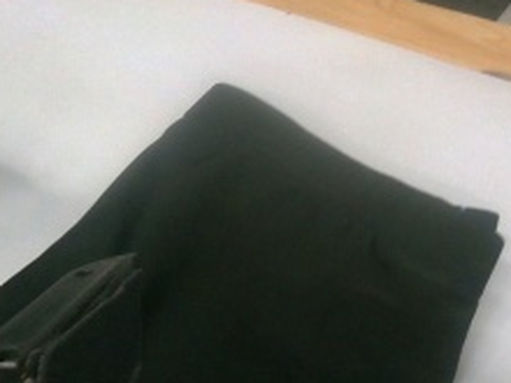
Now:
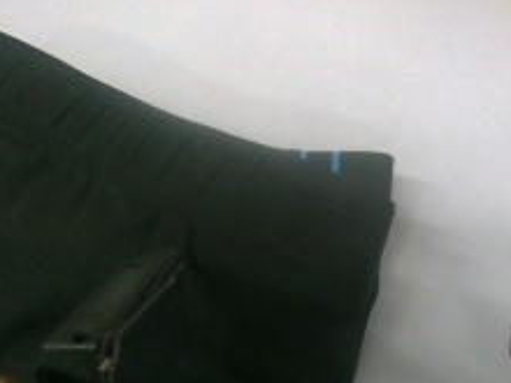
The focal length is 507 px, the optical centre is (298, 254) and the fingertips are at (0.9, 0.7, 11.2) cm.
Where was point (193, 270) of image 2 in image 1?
[373, 260]
